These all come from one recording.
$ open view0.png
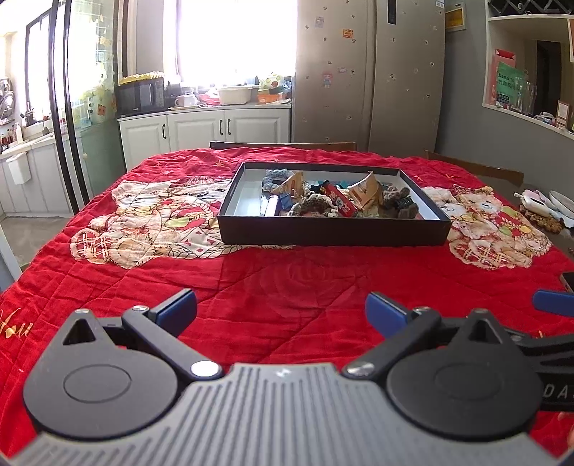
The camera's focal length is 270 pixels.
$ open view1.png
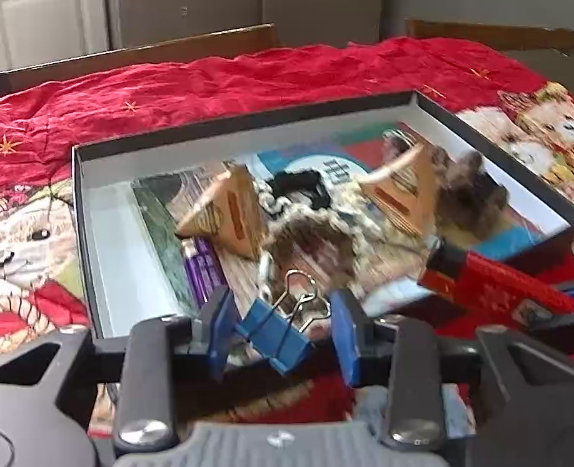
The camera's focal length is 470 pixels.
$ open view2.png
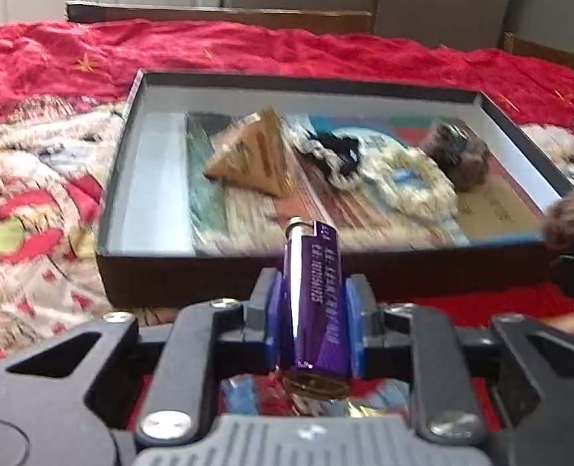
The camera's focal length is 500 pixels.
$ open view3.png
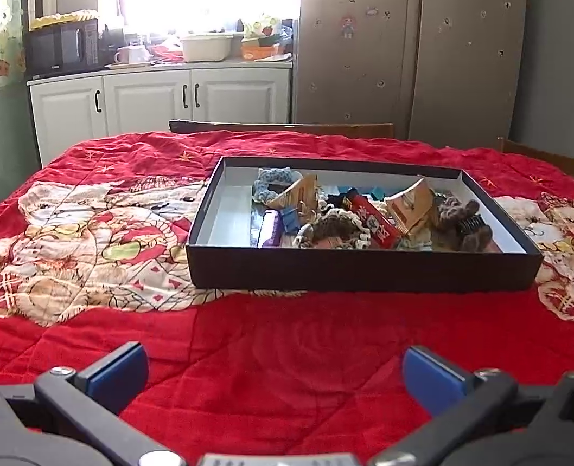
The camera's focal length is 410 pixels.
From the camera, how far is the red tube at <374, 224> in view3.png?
0.38m.
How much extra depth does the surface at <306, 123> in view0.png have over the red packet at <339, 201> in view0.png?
1.03m.
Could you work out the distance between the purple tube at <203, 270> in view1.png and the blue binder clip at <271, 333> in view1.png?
0.13m.
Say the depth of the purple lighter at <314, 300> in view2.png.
0.13m.
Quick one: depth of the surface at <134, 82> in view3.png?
1.72m.
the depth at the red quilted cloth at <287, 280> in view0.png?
0.28m.
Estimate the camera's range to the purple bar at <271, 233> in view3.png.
0.37m.
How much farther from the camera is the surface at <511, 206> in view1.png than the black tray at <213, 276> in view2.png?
0.10m.
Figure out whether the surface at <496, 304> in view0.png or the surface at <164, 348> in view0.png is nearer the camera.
The surface at <164, 348> in view0.png.
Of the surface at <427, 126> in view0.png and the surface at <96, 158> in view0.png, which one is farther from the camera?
The surface at <96, 158> in view0.png.
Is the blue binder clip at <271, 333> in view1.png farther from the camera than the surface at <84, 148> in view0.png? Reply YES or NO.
NO.
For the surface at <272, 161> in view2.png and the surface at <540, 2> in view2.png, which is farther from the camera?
The surface at <540, 2> in view2.png.
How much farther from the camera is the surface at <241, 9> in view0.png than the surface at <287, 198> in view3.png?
1.25m.
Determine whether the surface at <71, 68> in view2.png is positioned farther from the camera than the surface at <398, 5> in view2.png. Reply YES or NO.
NO.
